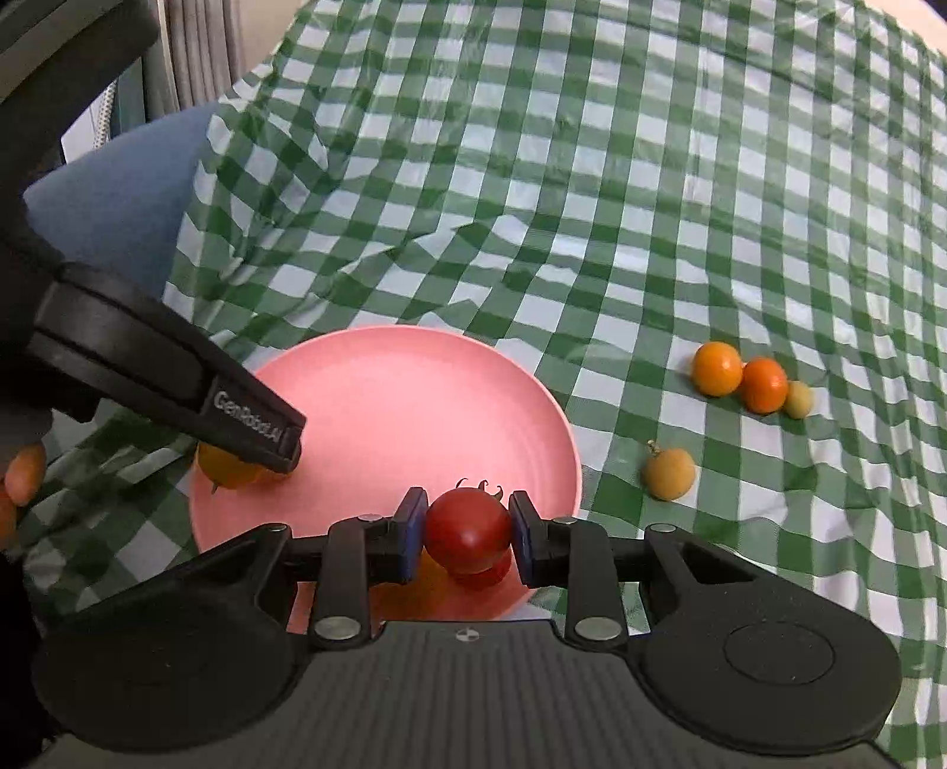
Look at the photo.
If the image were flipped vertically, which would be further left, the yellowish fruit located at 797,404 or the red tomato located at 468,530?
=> The red tomato.
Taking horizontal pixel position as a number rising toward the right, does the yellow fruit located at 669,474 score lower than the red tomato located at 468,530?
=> No.
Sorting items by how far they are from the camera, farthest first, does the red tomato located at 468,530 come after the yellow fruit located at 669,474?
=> Yes.
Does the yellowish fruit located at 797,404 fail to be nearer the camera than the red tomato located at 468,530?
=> Yes.
